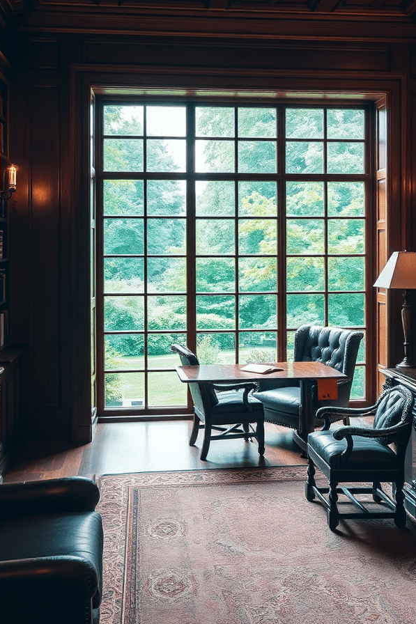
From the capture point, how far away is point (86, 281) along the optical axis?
5.99 m

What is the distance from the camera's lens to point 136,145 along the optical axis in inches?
257

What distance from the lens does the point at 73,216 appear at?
5.94 m

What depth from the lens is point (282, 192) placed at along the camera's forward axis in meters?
6.67

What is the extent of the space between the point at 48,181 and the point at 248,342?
2503 mm

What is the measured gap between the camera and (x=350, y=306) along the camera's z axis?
6.83m

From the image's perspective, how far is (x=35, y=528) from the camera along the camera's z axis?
9.35ft

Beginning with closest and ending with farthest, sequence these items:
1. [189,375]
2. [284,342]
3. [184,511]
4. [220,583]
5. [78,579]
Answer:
[78,579] → [220,583] → [184,511] → [189,375] → [284,342]

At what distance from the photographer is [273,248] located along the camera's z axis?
265 inches

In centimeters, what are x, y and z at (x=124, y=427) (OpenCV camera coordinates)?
(-79, 108, 647)

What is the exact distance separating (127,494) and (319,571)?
160cm

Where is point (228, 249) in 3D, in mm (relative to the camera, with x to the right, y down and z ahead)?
(213, -638, 6705)

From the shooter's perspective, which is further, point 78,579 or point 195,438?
point 195,438

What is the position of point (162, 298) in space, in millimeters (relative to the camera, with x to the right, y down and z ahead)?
(-449, -145, 6667)

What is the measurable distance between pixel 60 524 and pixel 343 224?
472 centimetres

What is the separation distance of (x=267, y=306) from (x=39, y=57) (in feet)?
10.6

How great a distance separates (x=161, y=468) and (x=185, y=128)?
3.31 m

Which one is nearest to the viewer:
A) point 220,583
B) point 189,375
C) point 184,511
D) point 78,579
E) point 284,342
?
point 78,579

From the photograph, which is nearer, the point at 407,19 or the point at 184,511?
the point at 184,511

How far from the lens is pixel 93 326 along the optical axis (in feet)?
21.5

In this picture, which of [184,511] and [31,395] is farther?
[31,395]

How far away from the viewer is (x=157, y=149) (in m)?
6.55

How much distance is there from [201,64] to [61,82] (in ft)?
4.22
